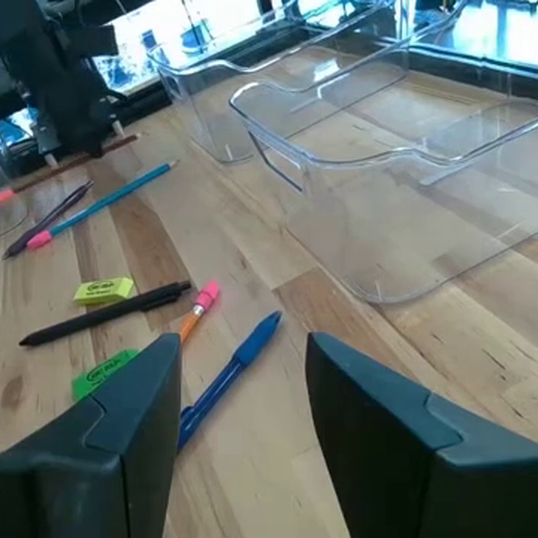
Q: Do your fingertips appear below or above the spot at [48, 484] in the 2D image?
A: above
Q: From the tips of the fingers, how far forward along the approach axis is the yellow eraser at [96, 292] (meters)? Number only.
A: 0.271
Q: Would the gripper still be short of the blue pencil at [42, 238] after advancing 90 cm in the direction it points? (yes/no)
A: no
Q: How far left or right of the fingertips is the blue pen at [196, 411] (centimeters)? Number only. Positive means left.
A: 1.5
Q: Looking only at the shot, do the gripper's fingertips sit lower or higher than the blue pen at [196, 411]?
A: higher
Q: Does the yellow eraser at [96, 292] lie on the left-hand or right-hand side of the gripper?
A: left
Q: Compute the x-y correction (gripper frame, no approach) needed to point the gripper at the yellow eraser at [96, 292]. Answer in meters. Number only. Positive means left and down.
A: (0.099, 0.102)
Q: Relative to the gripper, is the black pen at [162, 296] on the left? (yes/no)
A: yes
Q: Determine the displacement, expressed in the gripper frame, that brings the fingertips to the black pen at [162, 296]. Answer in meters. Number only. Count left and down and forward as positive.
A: (0.042, 0.092, 0.239)
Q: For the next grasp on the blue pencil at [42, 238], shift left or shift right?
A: left
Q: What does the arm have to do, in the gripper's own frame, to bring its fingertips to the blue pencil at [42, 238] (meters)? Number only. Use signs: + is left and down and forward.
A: (0.182, 0.093, 0.394)
